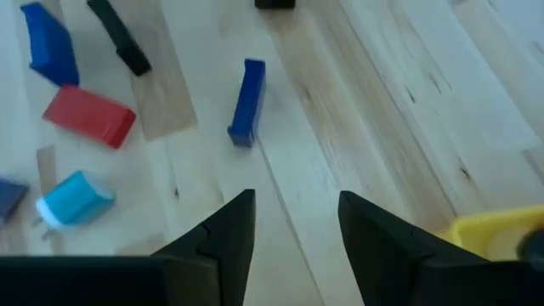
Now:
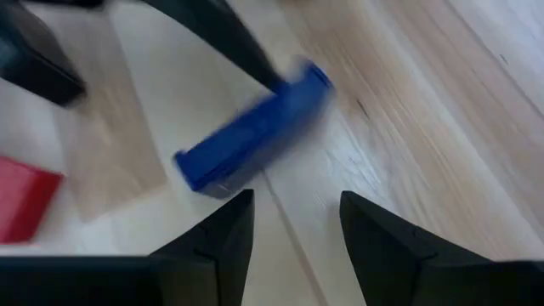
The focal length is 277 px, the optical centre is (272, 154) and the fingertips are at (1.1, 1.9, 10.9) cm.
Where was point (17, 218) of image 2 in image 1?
[115, 133]
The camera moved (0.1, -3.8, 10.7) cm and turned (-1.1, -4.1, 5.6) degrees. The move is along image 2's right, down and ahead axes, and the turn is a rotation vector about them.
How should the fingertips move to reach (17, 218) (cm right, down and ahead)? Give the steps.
Match in image 1: (115, 133)
Lens distortion: small
With the camera's turn undone = (115, 133) rotated by (1.1, 4.1, -5.6) degrees = (139, 142)
Parallax in x = 139 - 17 = 122 px
Pixels from centre = 139 - 272 = -133 px
Depth = (focal length * move right - pixels from centre * move ahead) / parallax = (277 * 0.1 - (-133) * 10.7) / 122 = (27.7 - (-1423.1)) / 122 = 1450.8 / 122 = 11.9 cm
Right of the camera ~ -11.1 cm
Down from the camera ~ 2.8 cm
Offset = (right, down, depth) - fingertips = (-11.1, 2.8, 11.9) - (1.1, 1.9, 10.9) = (-12.2, 0.9, 1.0) cm
Between the fingers? no
